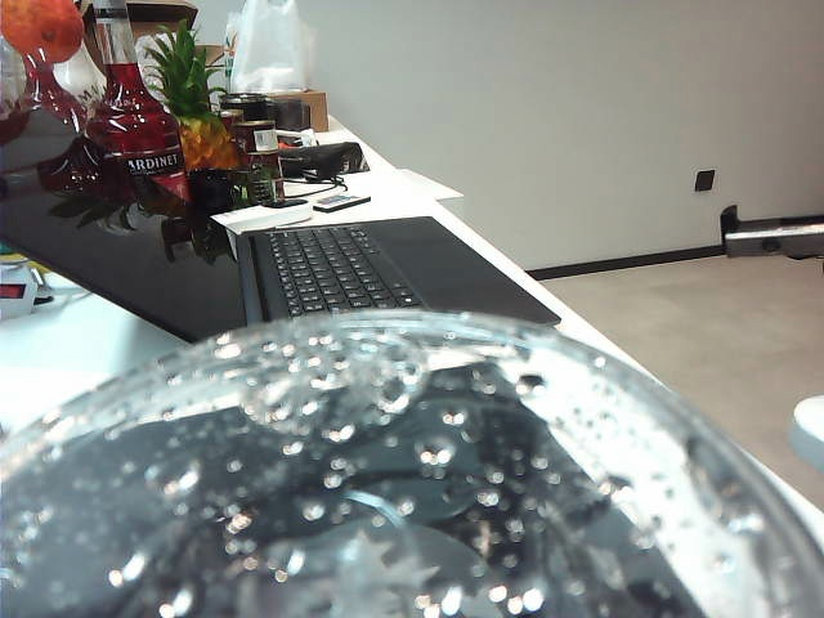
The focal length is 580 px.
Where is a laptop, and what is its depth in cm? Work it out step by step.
Location: (395, 263)
Endpoints: (239, 269), (500, 270)
Apparent size = sqrt((500 - 239)^2 + (270 - 269)^2) = 261 px
Actual size ≈ 23.6 cm
Depth = focal length * actual size / apparent size = 580 * 23.6 / 261 = 52.4 cm
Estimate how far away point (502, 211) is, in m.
2.263
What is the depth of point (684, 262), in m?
2.674
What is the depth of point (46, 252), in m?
0.320
